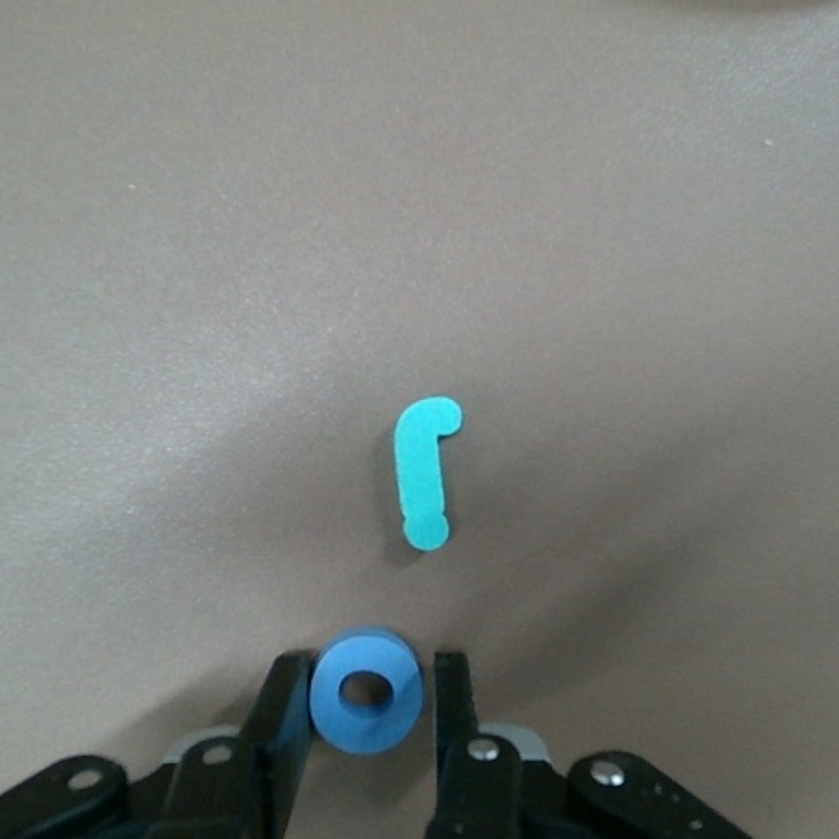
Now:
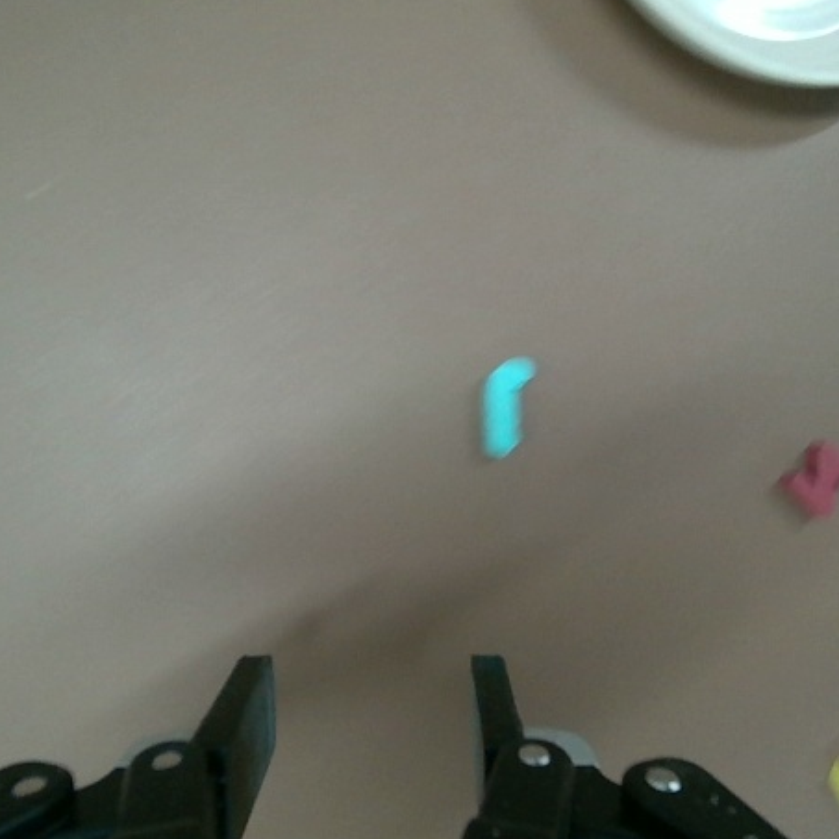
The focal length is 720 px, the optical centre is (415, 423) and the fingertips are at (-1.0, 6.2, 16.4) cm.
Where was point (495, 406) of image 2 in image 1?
[414, 466]
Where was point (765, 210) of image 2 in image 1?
[827, 106]
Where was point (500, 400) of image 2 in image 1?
[422, 457]
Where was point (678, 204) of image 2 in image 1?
[687, 112]
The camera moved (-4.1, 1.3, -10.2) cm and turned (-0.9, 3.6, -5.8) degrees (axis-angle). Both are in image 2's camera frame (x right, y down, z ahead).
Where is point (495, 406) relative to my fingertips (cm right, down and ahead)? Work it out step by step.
In image 1: (414, 466)
Lens distortion: small
With the camera's turn undone = (414, 466) rotated by (0.9, -3.6, 5.8) degrees = (365, 452)
Shift in x = 365 - 495 = -130 px
Pixels from centre = 365 - 415 = -50 px
Depth = (focal length · move right - pixels from centre · move ahead) / shift = (720 · (-4.1) - (-50) · (-10.2)) / (-130) = (-2952 - 510) / (-130) = -3462 / (-130) = 26.6 cm
Right of the camera = (x - centre x) · depth / focal length = (495 - 415) · 26.6 / 720 = 3.0 cm
Down from the camera = (y - centre y) · depth / focal length = (406 - 423) · 26.6 / 720 = -0.6 cm
From the fingertips = (right, down, depth) - fingertips = (3.0, -0.6, 26.6) - (-1.0, 6.2, 16.4) = (4.0, -6.8, 10.2) cm
Between the fingers? no
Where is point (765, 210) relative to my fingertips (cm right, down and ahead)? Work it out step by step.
In image 1: (827, 106)
Lens distortion: small
With the camera's turn undone = (827, 106) rotated by (0.9, -3.6, 5.8) degrees = (801, 144)
Shift in y = 144 - 210 = -66 px
Pixels from centre = 144 - 423 = -279 px
Depth = (focal length · move down - pixels from centre · move ahead) / shift = (720 · 1.3 - (-279) · (-10.2)) / (-66) = (936 - 2845.8) / (-66) = -1909.8 / (-66) = 28.9 cm
Right of the camera ≈ 14.2 cm
Down from the camera ≈ -8.6 cm
From the fingertips = (right, down, depth) - fingertips = (14.2, -8.6, 28.9) - (-1.0, 6.2, 16.4) = (15.2, -14.8, 12.5) cm
Between the fingers? no
